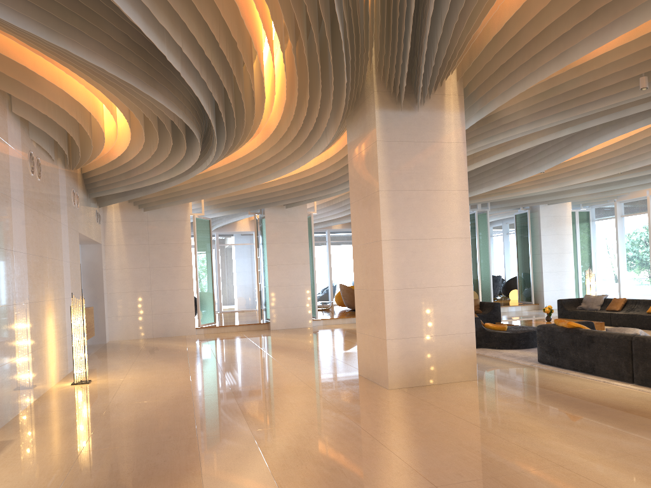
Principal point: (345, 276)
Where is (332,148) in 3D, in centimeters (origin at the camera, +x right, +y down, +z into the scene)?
(-26, -262, 1150)

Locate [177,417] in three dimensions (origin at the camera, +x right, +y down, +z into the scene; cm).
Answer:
(-183, 154, 616)

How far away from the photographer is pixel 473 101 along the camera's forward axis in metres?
7.49

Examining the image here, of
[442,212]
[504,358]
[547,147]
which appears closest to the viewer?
[442,212]

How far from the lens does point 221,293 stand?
23.4 meters

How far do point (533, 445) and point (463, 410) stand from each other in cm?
130

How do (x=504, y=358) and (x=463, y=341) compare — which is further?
(x=504, y=358)

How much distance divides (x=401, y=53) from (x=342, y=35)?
877 mm

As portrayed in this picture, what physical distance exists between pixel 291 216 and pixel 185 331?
4.46 metres

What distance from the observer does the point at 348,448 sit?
4.72 m

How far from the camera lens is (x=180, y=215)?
15891 mm

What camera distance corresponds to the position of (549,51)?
5.84 meters

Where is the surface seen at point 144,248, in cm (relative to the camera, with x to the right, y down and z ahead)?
(-555, -79, 1560)

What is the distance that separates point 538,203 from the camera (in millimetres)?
18720

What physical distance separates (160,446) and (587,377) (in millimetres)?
5186

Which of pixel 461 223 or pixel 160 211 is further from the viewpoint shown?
pixel 160 211

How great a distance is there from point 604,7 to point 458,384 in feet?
14.5

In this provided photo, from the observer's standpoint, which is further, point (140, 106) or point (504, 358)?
point (504, 358)

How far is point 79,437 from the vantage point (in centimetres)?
551

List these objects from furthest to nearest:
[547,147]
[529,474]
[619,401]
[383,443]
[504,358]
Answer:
[547,147], [504,358], [619,401], [383,443], [529,474]

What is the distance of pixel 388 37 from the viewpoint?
241 inches

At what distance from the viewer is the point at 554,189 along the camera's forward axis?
613 inches

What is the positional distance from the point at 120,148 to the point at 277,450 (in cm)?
779
